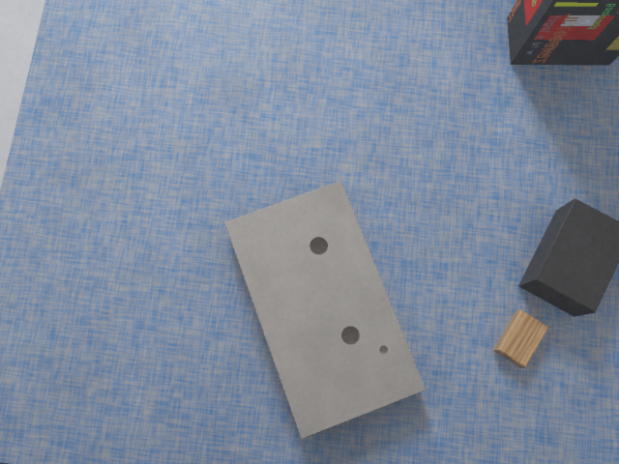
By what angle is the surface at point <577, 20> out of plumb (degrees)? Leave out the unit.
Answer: 0
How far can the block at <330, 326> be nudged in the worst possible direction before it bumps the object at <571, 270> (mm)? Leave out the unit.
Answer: 110
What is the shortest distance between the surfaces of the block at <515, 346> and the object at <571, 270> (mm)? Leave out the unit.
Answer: 20
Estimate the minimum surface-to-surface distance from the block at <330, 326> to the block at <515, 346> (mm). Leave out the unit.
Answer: 68
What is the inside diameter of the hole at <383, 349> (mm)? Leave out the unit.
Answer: 7
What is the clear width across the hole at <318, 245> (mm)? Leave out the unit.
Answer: 15
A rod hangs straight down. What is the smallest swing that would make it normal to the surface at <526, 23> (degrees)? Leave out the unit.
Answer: 90
